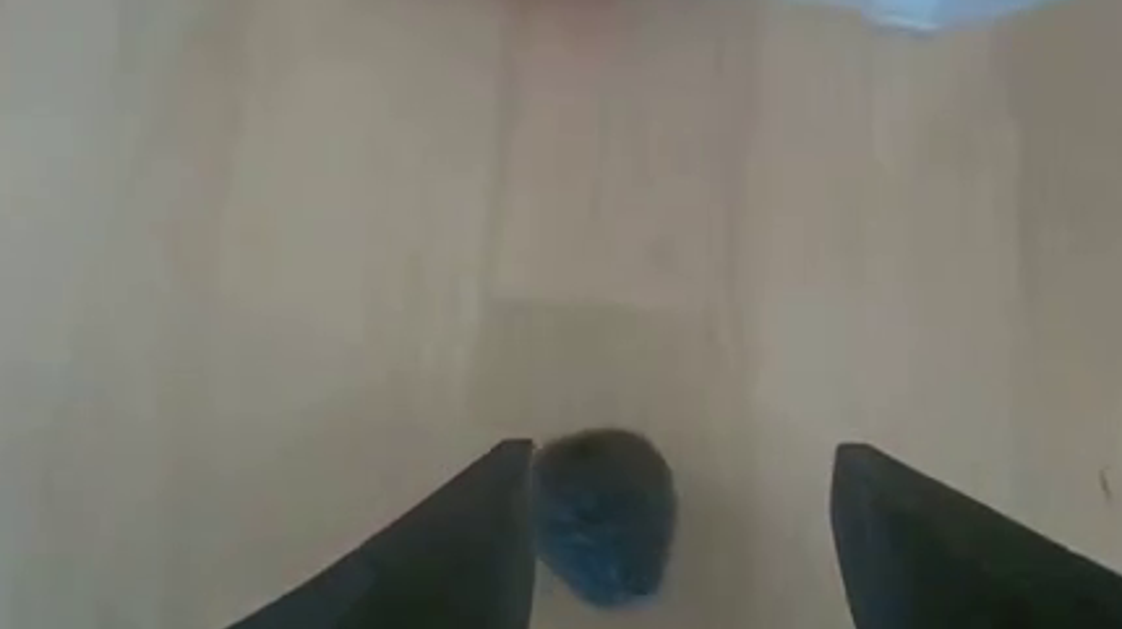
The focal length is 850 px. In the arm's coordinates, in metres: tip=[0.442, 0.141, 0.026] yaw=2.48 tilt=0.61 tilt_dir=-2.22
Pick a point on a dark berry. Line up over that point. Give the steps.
Dark berry: at (604, 512)
Spot straight below the gripper: (683, 517)
Offset right in the image: about -0.013 m
Offset up in the image: about 0.001 m
Image right, in the arm's axes = (cos(yaw), sin(yaw)) = (cos(2.48), sin(2.48)) = (-0.789, 0.614)
Image up, in the arm's axes = (-sin(yaw), cos(yaw)) = (-0.614, -0.789)
Move = offset right * image right + offset up * image up = -0.013 * (-0.789, 0.614) + 0.001 * (-0.614, -0.789) = (0.010, -0.009) m
New position = tip + move = (0.442, 0.141) + (0.010, -0.009) = (0.452, 0.132) m
Length of the move = sqrt(0.010^2 + (-0.009)^2) = 0.013 m
Lined up before moving (within 0.02 m)? 0.013 < 0.02, so yes
